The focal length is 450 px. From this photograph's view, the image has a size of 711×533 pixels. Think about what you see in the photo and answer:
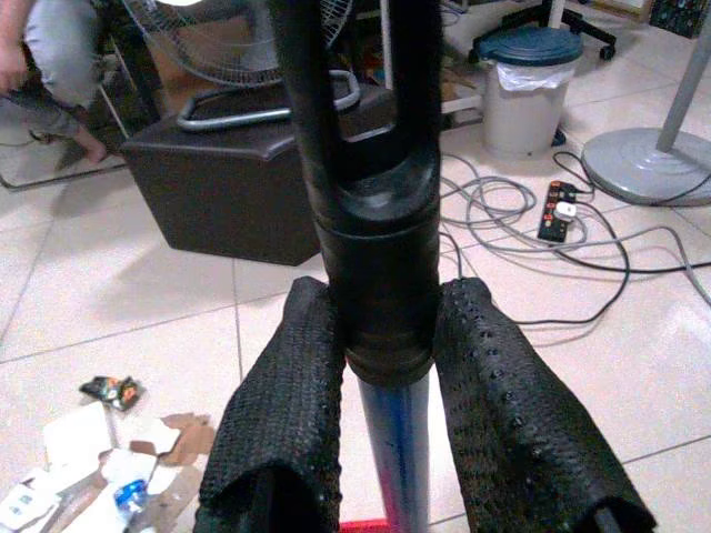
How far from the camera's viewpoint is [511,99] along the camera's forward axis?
3.813ft

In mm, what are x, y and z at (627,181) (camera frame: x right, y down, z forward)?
(671, -204, 1107)

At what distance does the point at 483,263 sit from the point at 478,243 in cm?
6.5

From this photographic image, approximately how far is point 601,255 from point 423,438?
100.3cm

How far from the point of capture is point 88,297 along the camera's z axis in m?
1.054

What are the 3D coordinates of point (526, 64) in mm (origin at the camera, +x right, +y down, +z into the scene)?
(416, -490, 1097)

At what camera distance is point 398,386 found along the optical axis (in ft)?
0.347

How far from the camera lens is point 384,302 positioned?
0.277 ft

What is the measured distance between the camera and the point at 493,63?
3.746ft

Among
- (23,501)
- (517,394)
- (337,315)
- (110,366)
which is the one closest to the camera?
(517,394)

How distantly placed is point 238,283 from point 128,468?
0.433m

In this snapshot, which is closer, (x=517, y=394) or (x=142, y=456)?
(x=517, y=394)

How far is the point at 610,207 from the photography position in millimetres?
1092

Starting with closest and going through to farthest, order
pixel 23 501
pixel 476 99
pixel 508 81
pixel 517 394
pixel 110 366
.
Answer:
1. pixel 517 394
2. pixel 23 501
3. pixel 110 366
4. pixel 508 81
5. pixel 476 99

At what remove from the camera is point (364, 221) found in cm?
7.2

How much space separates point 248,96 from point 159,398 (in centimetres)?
66.8

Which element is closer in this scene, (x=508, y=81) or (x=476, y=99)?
(x=508, y=81)

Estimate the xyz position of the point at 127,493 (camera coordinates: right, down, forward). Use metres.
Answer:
(-0.348, 0.348, 0.672)

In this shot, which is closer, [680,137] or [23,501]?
[23,501]

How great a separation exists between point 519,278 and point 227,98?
2.522 ft

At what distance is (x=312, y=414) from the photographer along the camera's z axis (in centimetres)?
6.0

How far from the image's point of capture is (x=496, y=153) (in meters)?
1.293

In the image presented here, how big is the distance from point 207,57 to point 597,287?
92.6 centimetres
